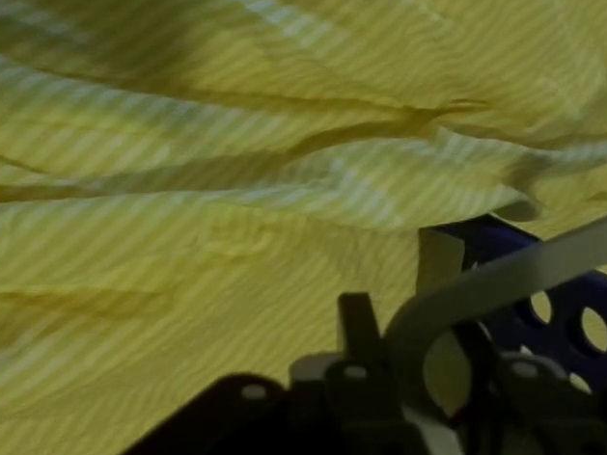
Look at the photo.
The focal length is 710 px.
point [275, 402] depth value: 11 cm.
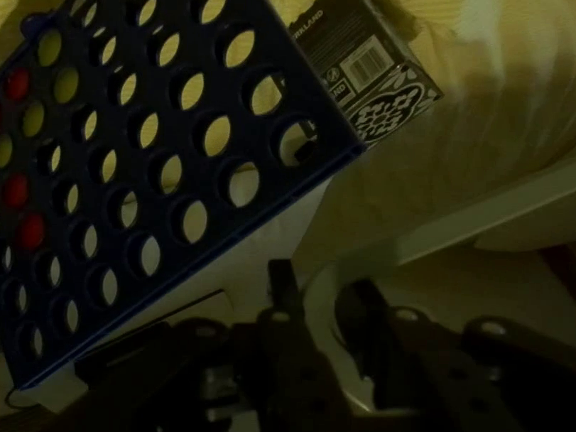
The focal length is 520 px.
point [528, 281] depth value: 204 cm.
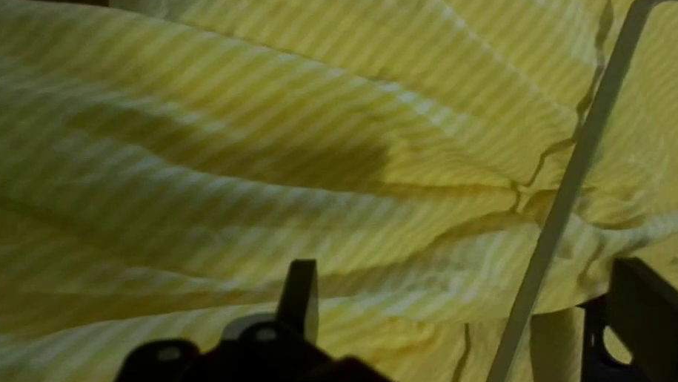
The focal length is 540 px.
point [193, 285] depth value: 20 cm.
